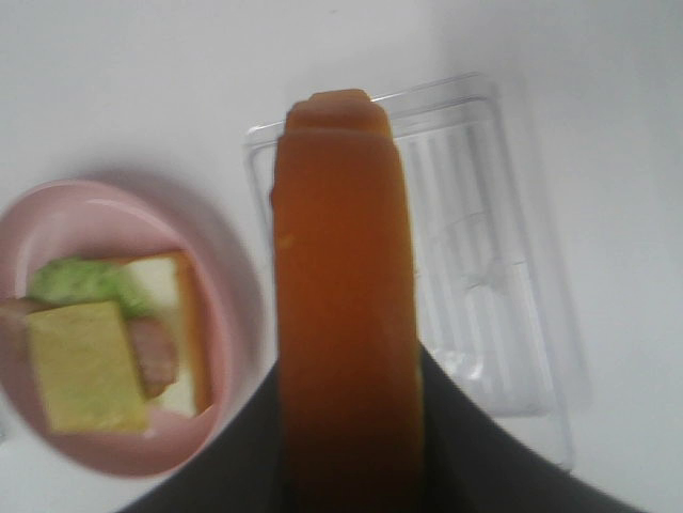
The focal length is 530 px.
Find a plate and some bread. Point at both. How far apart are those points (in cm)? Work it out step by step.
Plate: at (83, 218), depth ≈ 37.3 cm
Bread: at (347, 328), depth ≈ 7.1 cm
Gap across the image ≈ 18.1 cm
Depth gap = 37.3 - 7.1 = 30.2 cm
Straight-line distance = √(gap across the image² + depth gap²) = √(18.1² + 30.2²) = 35.2 cm
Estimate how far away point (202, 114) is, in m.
0.344
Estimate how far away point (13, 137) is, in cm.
39.1
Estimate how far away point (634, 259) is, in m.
0.281
